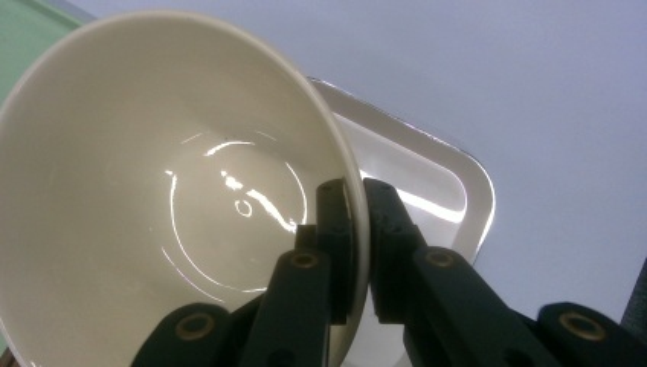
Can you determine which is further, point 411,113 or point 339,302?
point 411,113

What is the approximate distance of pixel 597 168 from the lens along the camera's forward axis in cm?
20.8

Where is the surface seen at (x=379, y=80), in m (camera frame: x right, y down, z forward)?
(0.035, -0.064, 0.207)

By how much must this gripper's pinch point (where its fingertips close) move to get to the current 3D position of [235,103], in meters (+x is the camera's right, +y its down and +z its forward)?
(-0.042, -0.037, 0.012)

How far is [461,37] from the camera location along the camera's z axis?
0.209 m

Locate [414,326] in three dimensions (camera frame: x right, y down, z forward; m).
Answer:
(0.019, 0.029, 0.068)

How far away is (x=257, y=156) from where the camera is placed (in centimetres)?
15.2

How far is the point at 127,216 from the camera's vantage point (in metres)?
0.151

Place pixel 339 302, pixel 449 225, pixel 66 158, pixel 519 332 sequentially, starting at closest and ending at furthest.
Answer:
pixel 519 332 < pixel 339 302 < pixel 66 158 < pixel 449 225

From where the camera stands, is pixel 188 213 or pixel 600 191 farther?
pixel 600 191

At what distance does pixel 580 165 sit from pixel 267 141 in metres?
0.198

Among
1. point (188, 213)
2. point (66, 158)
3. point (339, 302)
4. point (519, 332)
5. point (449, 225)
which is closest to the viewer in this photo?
point (519, 332)

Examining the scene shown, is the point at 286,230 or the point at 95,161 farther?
the point at 286,230

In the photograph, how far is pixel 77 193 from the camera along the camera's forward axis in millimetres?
133

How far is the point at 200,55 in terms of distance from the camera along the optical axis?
9.5cm

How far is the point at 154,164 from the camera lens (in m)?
0.147

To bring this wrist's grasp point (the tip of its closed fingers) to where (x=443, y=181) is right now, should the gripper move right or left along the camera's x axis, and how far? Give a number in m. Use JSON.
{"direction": "right", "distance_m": 0.066}

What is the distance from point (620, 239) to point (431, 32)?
0.177 metres

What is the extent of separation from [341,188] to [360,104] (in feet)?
0.388

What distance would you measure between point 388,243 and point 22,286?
0.401 feet

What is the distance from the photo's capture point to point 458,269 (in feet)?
0.209

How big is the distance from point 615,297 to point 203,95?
265mm

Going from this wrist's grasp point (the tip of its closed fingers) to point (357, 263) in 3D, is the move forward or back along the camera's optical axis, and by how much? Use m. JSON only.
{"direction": "back", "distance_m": 0.030}

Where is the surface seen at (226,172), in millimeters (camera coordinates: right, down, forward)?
(-45, -5, 155)

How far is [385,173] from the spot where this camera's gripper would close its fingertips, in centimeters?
9.6

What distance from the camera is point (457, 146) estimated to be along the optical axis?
0.206 meters

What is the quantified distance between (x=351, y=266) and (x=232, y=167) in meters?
0.094
